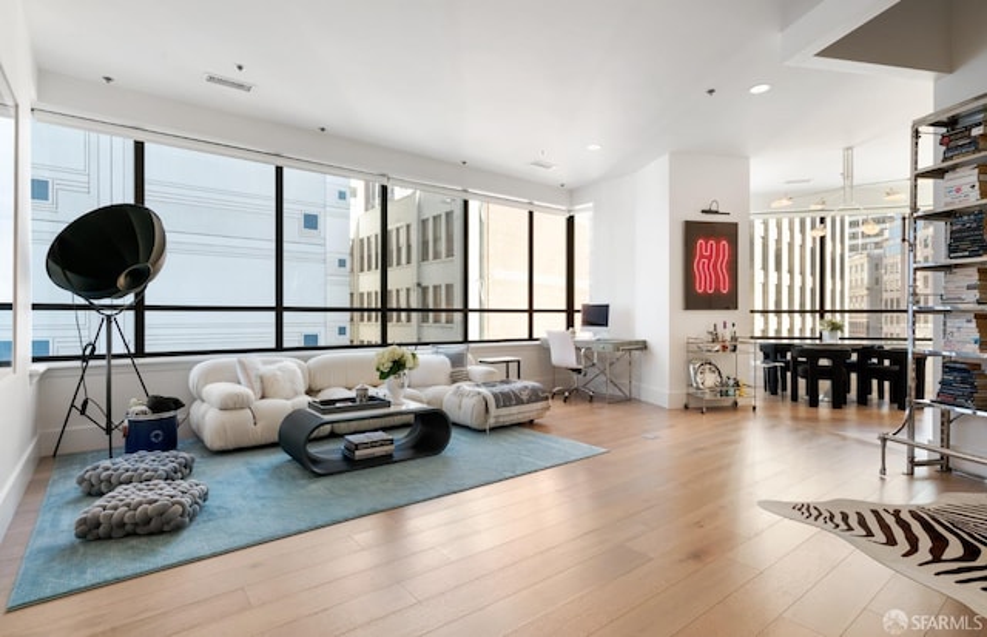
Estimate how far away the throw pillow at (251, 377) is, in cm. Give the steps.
Endpoints: (252, 357), (255, 398)
Real size: about 37.3 cm
Apparent size = sqrt((255 - 252)^2 + (398 - 357)^2) = 41 px
Focal length: about 500 px
Depth = focal length * real size / apparent size = 500 * 37.3 / 41 = 454.9 cm
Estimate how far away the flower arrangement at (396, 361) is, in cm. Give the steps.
Endpoints: (375, 362), (418, 362)
Real size: about 36.3 cm
Apparent size = 418 - 375 = 43 px
Depth = focal length * real size / apparent size = 500 * 36.3 / 43 = 422.1 cm
